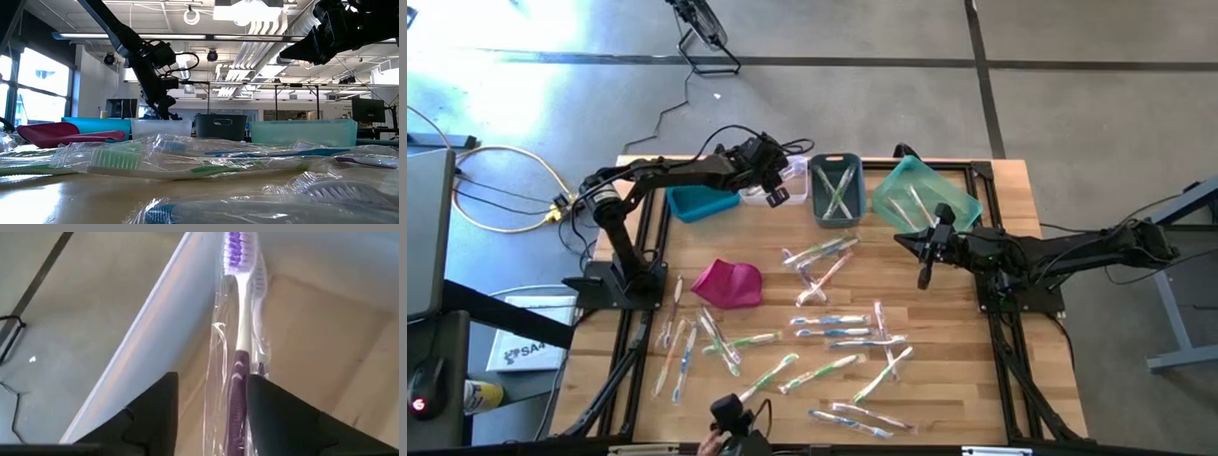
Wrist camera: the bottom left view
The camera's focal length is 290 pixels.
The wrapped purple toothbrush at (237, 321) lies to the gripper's right.
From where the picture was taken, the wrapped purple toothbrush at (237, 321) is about 133 mm away.
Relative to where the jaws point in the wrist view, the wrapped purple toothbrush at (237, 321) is 19 mm up.
